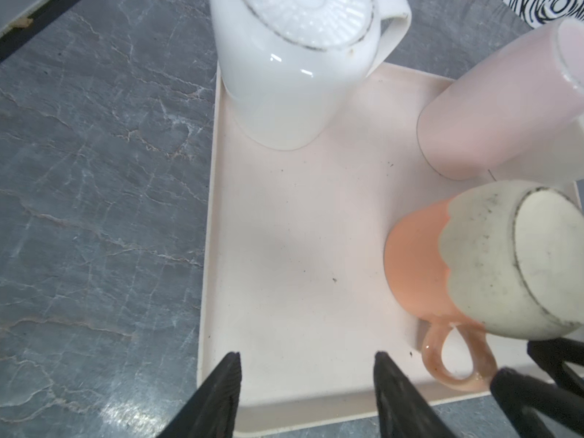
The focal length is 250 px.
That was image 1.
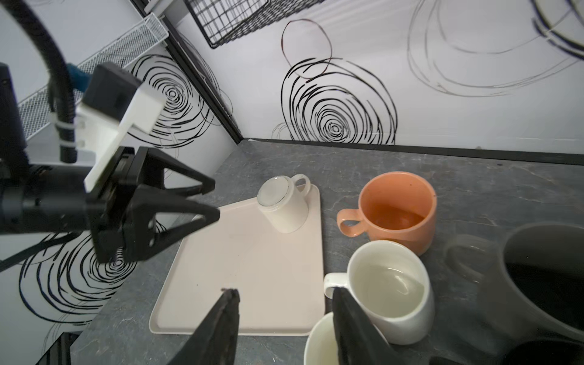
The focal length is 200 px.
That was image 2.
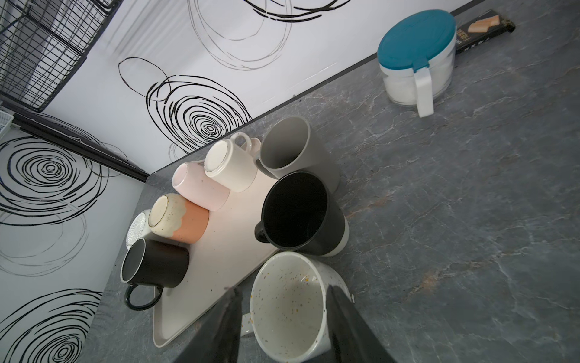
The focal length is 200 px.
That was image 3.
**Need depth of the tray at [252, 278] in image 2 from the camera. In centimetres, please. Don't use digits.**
thirty-nine centimetres

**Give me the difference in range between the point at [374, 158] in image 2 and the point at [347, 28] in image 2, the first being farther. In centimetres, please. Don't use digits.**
eight centimetres

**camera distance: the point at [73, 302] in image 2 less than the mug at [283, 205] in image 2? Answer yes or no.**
no

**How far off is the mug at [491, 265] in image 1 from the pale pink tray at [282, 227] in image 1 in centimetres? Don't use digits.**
thirteen centimetres

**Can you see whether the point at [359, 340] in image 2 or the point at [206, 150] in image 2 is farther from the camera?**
the point at [206, 150] in image 2

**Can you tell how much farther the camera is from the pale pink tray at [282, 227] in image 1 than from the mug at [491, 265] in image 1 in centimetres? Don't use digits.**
seven centimetres

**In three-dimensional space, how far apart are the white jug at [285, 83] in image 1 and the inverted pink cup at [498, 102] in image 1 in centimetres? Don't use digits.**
fifteen centimetres

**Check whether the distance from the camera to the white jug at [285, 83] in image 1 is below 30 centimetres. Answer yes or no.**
yes

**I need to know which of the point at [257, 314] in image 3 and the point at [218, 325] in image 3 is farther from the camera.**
the point at [257, 314] in image 3

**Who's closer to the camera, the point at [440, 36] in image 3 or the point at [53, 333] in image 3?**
the point at [440, 36] in image 3

